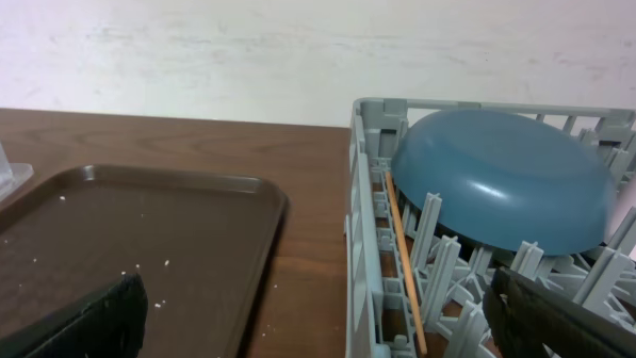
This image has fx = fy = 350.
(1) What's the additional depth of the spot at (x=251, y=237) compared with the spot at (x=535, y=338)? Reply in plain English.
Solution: Relative to the spot at (x=535, y=338), the spot at (x=251, y=237) is further back by 11.4 inches.
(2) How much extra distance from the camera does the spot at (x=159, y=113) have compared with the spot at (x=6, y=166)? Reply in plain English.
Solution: Seen from the camera, the spot at (x=159, y=113) lies further off than the spot at (x=6, y=166) by about 8.5 inches.
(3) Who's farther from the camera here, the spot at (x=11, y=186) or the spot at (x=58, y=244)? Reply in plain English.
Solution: Of the spot at (x=11, y=186) and the spot at (x=58, y=244), the more remote from the camera is the spot at (x=11, y=186).
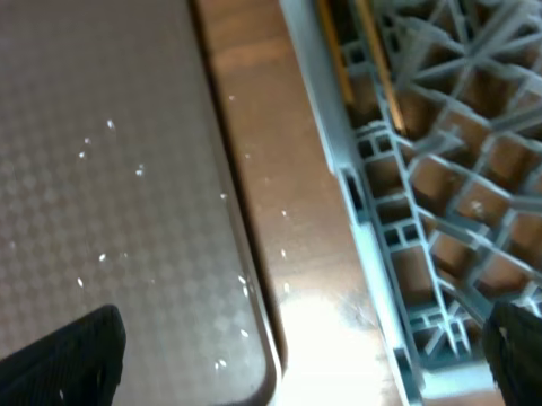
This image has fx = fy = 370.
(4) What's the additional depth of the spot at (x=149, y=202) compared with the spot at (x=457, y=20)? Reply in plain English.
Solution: Relative to the spot at (x=457, y=20), the spot at (x=149, y=202) is further back by 2.8 inches.
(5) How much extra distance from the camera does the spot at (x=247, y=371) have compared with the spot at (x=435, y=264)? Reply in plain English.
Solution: Seen from the camera, the spot at (x=247, y=371) lies further off than the spot at (x=435, y=264) by about 1.7 inches.
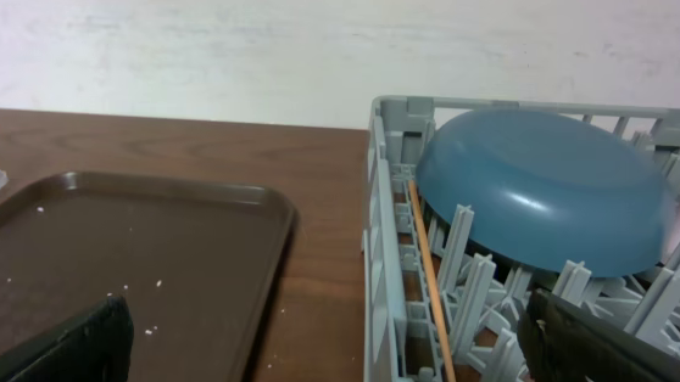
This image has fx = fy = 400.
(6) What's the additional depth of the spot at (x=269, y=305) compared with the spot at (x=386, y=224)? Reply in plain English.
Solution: Relative to the spot at (x=386, y=224), the spot at (x=269, y=305) is further back by 2.7 inches.
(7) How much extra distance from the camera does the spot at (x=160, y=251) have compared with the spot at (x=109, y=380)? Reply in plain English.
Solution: Seen from the camera, the spot at (x=160, y=251) lies further off than the spot at (x=109, y=380) by about 10.8 inches.
